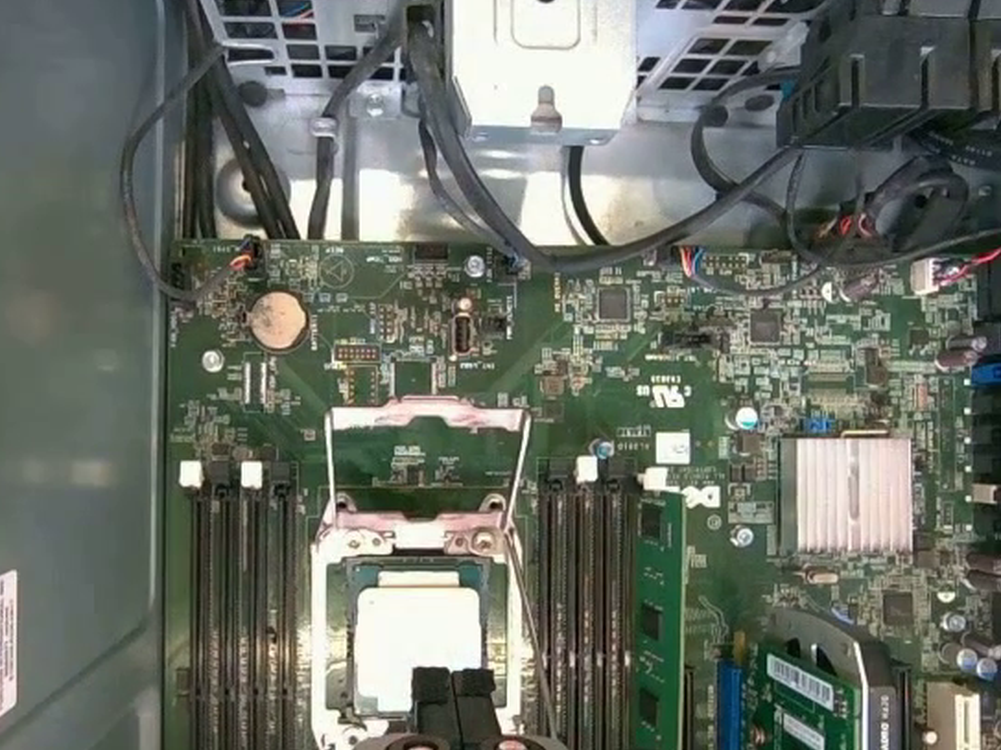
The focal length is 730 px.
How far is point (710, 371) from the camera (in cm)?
27.2
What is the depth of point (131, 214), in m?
0.222
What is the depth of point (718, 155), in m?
0.289
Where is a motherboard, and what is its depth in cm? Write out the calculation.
Location: (653, 489)
Endpoints: (164, 516), (970, 561)
Size in the image = √((970 - 164)² + (561 - 516)²) = 807 px
Real size ≈ 30.2 cm
Depth = focal length × real size / size in the image = 730 × 30.2 / 807 = 27.3 cm
